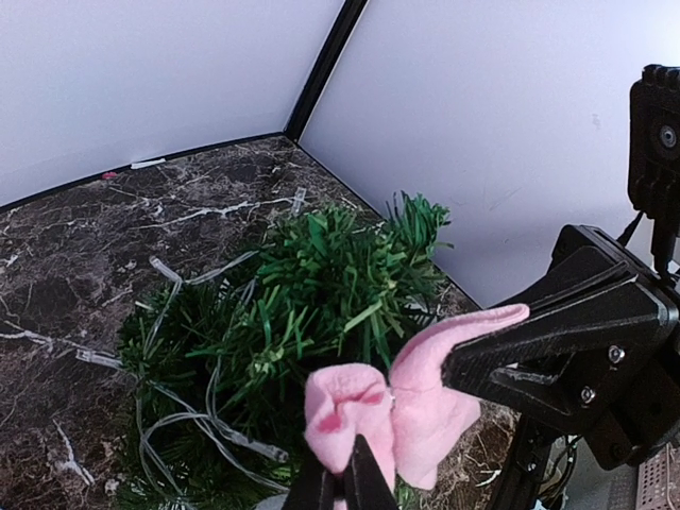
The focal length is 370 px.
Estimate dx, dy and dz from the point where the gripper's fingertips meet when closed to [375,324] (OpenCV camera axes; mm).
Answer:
(12, -32, 21)

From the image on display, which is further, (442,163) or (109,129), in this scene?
(442,163)

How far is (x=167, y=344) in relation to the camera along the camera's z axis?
0.479 ft

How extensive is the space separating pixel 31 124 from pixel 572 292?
0.560 meters

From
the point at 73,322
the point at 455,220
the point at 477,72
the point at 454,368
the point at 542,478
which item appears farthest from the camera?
the point at 455,220

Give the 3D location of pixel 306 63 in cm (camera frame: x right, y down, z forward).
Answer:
(-5.1, -40.7, 69.6)

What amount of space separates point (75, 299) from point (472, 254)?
0.671m

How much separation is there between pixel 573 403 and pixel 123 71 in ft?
1.889

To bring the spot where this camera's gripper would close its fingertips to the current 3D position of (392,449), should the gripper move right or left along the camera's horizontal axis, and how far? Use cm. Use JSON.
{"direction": "right", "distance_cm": 1.9}

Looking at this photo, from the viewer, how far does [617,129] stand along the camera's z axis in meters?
0.443

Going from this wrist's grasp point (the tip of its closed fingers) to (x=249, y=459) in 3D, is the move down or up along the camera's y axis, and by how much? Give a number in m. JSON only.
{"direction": "down", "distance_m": 0.021}

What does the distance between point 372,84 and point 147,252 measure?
537mm

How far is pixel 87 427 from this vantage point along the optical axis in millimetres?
261

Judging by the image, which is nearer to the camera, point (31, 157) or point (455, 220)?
point (31, 157)

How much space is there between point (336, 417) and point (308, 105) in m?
0.794

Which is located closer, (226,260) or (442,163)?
(226,260)

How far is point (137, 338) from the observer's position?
0.148m

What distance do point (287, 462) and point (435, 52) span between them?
2.247 feet

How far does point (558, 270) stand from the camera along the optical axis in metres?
0.120

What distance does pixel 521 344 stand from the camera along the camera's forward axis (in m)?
0.100

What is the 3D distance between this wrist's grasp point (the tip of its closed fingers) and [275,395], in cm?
2.8

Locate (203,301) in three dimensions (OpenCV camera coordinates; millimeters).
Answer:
(-58, 20, 157)

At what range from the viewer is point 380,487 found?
0.065 metres

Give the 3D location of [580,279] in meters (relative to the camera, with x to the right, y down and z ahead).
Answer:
(0.092, 0.009, 0.112)

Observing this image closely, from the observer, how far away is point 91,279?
36.2 cm

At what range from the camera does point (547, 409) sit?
0.110m

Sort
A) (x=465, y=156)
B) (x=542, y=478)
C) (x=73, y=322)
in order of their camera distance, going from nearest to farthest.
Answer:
1. (x=73, y=322)
2. (x=542, y=478)
3. (x=465, y=156)
